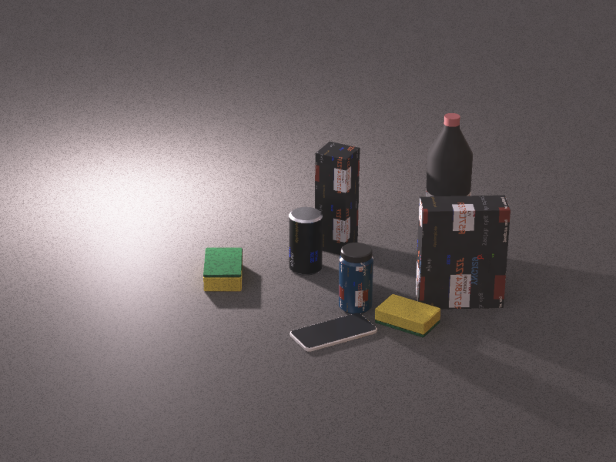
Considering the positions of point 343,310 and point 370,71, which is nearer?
point 343,310

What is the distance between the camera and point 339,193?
3203 mm

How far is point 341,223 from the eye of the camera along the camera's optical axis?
3.23 m

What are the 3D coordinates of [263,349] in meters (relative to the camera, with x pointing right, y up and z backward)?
(-0.080, -0.215, -2.943)

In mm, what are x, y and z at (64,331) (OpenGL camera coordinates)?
(-451, -186, -2994)

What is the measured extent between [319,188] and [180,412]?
65.2cm

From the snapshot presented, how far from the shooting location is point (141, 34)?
4377 mm

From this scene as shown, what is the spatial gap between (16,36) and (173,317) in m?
1.57

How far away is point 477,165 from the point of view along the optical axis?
11.974 feet

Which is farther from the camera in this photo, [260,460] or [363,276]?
[363,276]

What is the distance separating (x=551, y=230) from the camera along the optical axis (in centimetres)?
336.7

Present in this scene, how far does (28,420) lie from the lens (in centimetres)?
273.6

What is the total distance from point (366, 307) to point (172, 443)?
54.2 centimetres

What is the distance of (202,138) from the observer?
3.77 meters

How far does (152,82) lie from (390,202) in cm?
87.9

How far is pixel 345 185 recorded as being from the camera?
3.19 m

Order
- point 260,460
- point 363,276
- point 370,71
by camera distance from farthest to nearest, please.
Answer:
point 370,71 → point 363,276 → point 260,460
